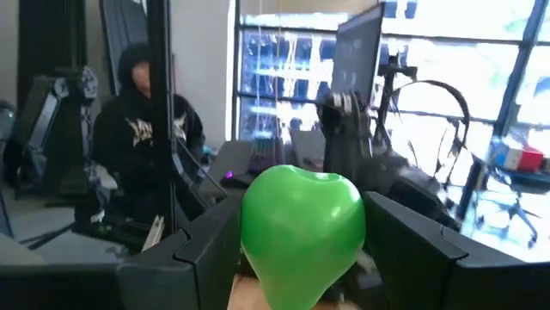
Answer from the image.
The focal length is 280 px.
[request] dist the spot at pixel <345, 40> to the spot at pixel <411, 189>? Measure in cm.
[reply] Approx. 96.9 cm
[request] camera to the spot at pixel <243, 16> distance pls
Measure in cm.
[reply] Approx. 321.9 cm
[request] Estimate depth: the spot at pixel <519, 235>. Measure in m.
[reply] Approx. 2.505 m
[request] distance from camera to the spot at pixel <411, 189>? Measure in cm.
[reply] Approx. 23.7 cm
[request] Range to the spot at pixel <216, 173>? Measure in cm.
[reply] Approx. 98.6 cm
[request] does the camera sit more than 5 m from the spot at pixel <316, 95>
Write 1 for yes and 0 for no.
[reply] 0
